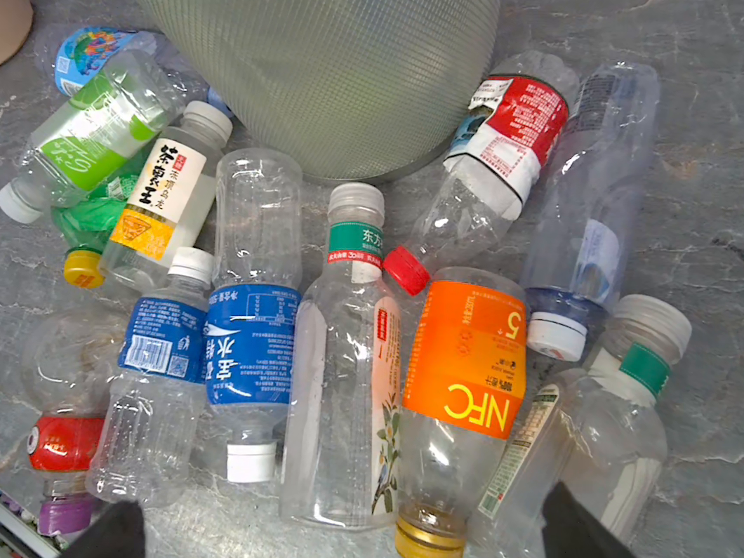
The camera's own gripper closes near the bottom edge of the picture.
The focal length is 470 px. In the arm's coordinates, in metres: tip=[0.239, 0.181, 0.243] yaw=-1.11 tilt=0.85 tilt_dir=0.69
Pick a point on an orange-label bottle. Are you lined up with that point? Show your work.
Orange-label bottle: at (469, 371)
Going straight down, the gripper lands at: (424, 473)
Gap right in the image: about 0.030 m
Gap up in the image: about 0.051 m
Image right, in the arm's axes = (cos(yaw), sin(yaw)) = (cos(-1.11), sin(-1.11)) = (0.445, -0.896)
Image up, in the arm's axes = (-sin(yaw), cos(yaw)) = (0.896, 0.445)
Move = gap right * image right + gap up * image up = 0.030 * (0.445, -0.896) + 0.051 * (0.896, 0.445) = (0.059, -0.004) m
New position = tip + move = (0.239, 0.181) + (0.059, -0.004) = (0.298, 0.177) m
Length of the move = sqrt(0.059^2 + (-0.004)^2) = 0.059 m
Lined up (within 0.02 m)? 0.059 >= 0.02, so no
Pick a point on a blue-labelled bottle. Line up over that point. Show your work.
Blue-labelled bottle: at (596, 178)
Going straight down, the gripper lands at: (424, 473)
Gap right in the image: about 0.114 m
Gap up in the image: about 0.155 m
Image right, in the arm's axes = (cos(yaw), sin(yaw)) = (cos(-1.11), sin(-1.11)) = (0.445, -0.896)
Image up, in the arm's axes = (-sin(yaw), cos(yaw)) = (0.896, 0.445)
Move = gap right * image right + gap up * image up = 0.114 * (0.445, -0.896) + 0.155 * (0.896, 0.445) = (0.190, -0.033) m
New position = tip + move = (0.239, 0.181) + (0.190, -0.033) = (0.429, 0.148) m
Length of the move = sqrt(0.190^2 + (-0.033)^2) = 0.193 m
Already lined up (within 0.02 m)? 0.193 >= 0.02, so no
